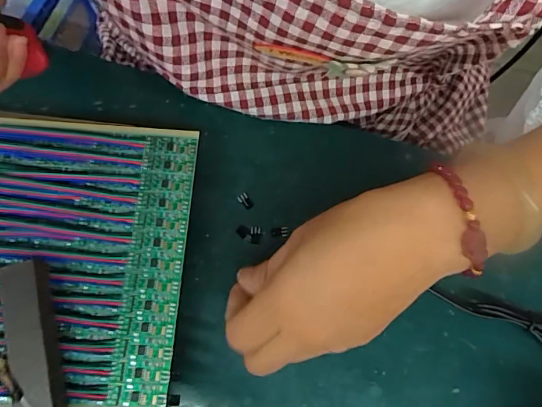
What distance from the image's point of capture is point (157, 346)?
0.248m

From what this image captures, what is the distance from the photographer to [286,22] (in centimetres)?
19.4

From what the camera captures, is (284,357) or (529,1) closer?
(529,1)

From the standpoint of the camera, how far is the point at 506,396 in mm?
267

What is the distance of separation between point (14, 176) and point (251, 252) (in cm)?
15.2

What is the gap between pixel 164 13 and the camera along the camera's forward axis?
0.227 meters

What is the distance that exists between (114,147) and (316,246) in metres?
0.148

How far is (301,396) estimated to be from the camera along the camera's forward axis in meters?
0.270

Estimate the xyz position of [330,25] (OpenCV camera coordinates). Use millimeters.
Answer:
(27, -80, 185)

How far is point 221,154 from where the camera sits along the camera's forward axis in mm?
303

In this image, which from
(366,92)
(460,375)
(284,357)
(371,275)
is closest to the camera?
(371,275)

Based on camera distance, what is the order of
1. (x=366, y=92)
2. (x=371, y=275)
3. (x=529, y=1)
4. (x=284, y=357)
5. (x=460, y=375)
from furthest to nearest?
(x=366, y=92)
(x=460, y=375)
(x=284, y=357)
(x=371, y=275)
(x=529, y=1)

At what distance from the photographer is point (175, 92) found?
0.311 meters

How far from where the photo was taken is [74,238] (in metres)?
0.260

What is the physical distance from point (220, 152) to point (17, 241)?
0.134 m

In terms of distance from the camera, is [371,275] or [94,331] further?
[94,331]

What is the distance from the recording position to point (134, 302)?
25.3 cm

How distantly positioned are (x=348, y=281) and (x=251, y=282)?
71 mm

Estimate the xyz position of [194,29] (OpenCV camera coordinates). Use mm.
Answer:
(-44, -100, 242)

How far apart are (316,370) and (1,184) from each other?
22.5cm

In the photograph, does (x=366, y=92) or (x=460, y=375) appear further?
(x=366, y=92)

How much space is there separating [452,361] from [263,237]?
14.7 cm

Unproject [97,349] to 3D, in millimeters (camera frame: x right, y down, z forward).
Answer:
(-96, 81, 248)
